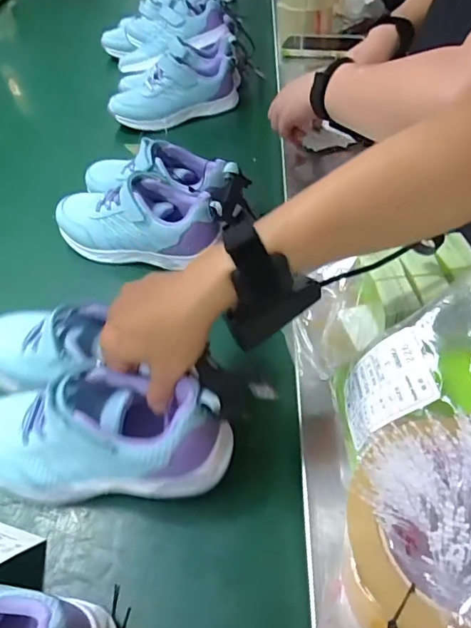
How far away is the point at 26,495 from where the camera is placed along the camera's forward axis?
0.373 m

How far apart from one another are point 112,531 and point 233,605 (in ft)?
0.339

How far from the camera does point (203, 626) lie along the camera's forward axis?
316mm

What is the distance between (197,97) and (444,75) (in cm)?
48.9

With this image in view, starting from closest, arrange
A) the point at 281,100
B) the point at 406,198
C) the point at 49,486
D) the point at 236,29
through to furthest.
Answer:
the point at 406,198 < the point at 49,486 < the point at 281,100 < the point at 236,29

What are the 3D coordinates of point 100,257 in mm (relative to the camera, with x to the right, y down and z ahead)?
(-160, -67, 577)

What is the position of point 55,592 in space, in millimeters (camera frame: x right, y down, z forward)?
(-125, 194, 332)

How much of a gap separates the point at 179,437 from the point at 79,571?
126 mm

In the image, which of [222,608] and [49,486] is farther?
[49,486]

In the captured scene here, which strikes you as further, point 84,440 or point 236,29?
point 236,29

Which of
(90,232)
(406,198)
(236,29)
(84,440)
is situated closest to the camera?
(406,198)

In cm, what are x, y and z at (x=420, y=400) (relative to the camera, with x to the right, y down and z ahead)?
(10.7, 5.1, 27.3)

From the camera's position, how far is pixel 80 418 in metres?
0.326

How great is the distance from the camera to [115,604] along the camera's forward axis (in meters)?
0.321

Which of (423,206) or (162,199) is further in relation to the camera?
(162,199)

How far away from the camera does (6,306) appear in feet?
2.073

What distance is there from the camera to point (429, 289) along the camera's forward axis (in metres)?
0.389

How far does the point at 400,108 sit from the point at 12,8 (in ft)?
6.639

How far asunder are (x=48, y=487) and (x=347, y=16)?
3.540ft

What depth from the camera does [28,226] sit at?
27.68 inches

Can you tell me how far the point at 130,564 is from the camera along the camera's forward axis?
338 mm

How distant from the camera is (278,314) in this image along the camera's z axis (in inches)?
13.65

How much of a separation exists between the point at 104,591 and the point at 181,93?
2.381 ft
